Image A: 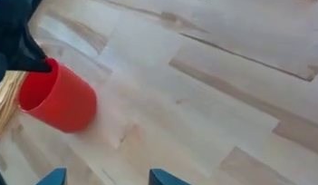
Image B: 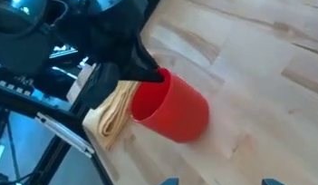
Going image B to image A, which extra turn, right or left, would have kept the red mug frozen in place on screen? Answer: left
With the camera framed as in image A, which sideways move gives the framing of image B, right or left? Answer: left
